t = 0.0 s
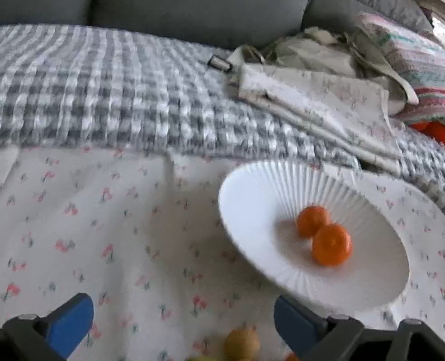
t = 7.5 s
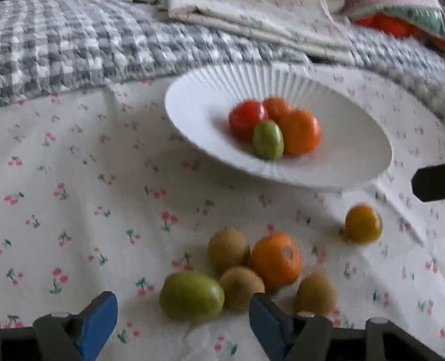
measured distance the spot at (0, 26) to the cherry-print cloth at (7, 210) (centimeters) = 33.4
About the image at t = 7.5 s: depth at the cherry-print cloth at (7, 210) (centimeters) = 21.7
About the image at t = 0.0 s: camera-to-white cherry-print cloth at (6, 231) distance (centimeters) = 25.5
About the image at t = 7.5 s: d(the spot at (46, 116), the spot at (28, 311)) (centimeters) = 21.9
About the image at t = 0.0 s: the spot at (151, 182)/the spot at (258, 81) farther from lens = spot at (258, 81)
